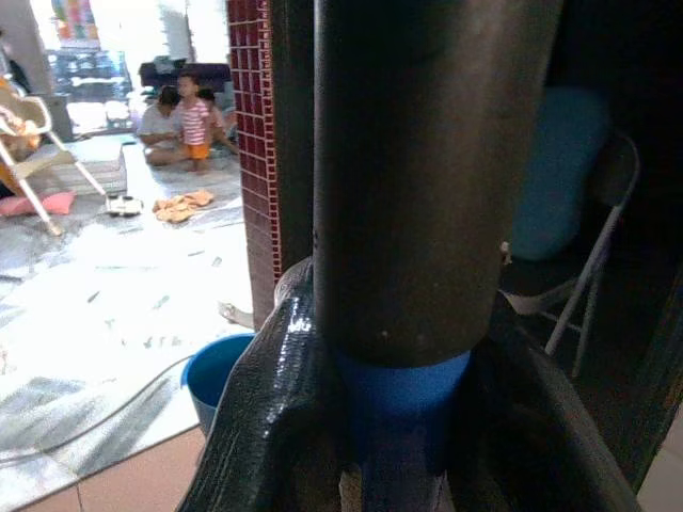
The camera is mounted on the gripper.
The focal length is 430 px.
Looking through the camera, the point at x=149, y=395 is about 1.2 meters away.
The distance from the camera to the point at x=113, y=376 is 1.3 meters.
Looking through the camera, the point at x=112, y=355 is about 1.4 meters away.
